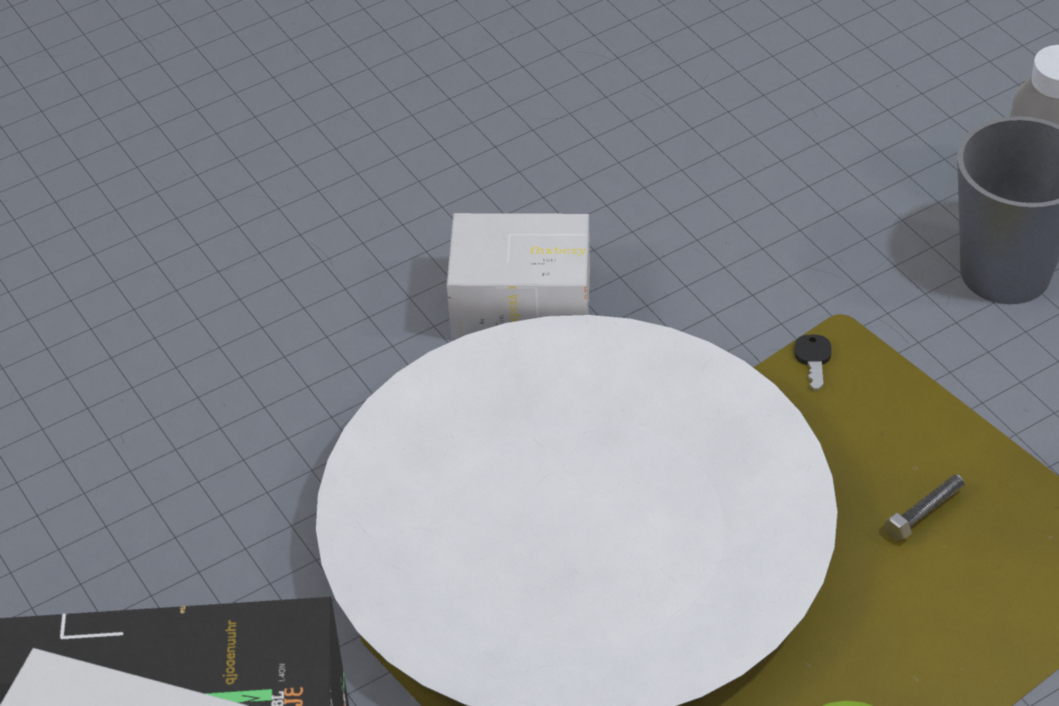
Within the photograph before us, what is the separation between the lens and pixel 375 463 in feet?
3.754

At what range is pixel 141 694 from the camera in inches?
36.49

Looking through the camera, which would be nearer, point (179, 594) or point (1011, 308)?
point (179, 594)

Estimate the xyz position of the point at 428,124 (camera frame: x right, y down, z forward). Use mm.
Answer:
(-60, -137, 1344)

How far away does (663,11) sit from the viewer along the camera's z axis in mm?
1409

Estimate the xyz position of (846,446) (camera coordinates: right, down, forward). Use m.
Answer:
(0.165, 0.048, 1.162)

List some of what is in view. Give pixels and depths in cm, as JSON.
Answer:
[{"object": "plate", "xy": [576, 516], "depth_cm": 113.1}, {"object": "bolt", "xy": [922, 508], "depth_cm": 112.1}]

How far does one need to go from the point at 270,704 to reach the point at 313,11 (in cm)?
59.9

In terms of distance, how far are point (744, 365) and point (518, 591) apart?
0.176 meters

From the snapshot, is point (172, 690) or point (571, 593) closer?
point (172, 690)

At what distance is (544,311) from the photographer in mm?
1203

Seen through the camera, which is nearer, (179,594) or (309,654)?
(309,654)

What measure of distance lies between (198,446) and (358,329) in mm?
114

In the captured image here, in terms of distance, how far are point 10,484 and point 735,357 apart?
0.384 meters

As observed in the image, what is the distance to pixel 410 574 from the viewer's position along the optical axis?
3.623 feet

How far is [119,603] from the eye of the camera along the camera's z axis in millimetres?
1109

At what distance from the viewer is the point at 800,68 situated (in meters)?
1.368

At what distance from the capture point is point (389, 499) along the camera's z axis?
1.134 meters
